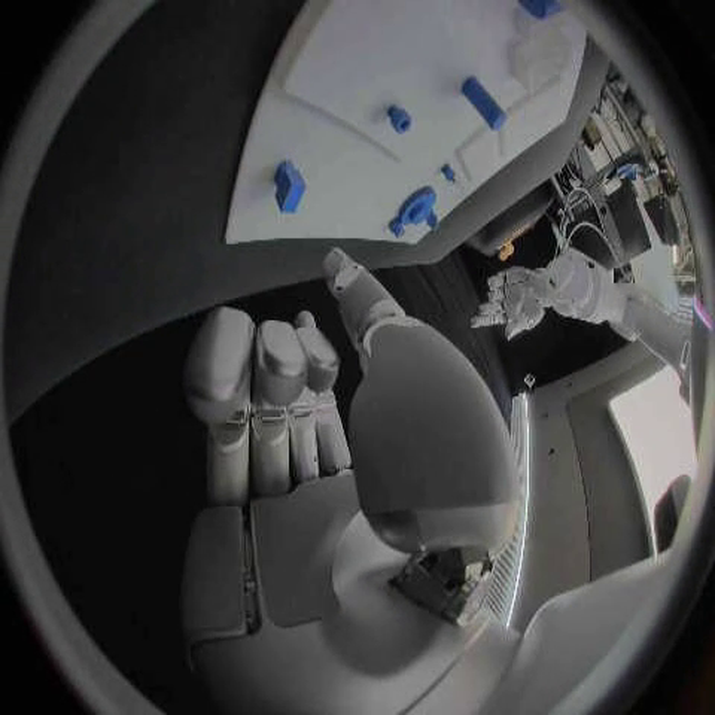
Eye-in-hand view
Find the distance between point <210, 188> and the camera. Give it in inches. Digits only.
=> 4.0
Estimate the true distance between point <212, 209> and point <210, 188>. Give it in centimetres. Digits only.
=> 1.7
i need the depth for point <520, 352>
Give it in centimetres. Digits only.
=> 228.1
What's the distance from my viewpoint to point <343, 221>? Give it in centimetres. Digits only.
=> 21.7
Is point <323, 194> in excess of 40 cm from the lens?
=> no
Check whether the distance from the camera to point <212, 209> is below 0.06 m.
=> no
